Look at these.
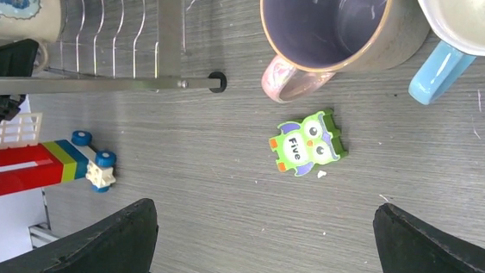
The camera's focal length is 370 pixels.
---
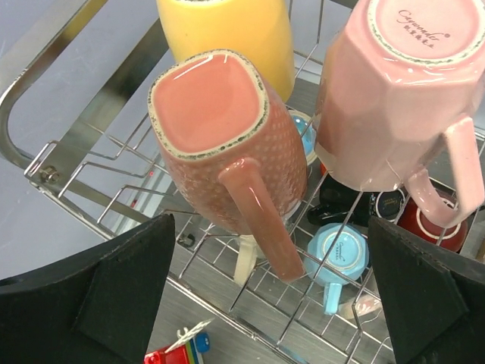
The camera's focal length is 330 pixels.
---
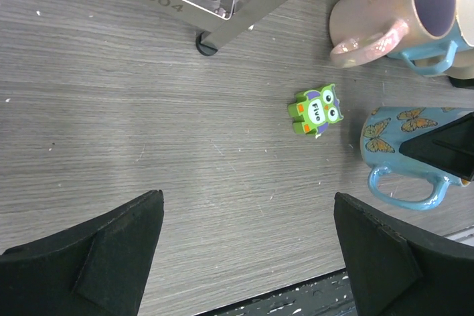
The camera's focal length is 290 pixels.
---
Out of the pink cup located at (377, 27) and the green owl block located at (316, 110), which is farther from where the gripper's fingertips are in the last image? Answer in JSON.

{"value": "pink cup"}

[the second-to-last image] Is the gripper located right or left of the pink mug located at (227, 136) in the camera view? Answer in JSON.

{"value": "right"}

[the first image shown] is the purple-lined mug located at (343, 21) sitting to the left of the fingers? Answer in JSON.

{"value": false}

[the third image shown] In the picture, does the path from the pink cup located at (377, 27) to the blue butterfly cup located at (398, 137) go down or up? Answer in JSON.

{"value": "down"}

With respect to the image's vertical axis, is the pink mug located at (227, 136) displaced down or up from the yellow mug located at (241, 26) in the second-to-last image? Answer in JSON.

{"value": "down"}

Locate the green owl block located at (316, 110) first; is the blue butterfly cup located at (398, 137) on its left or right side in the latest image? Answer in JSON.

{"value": "right"}

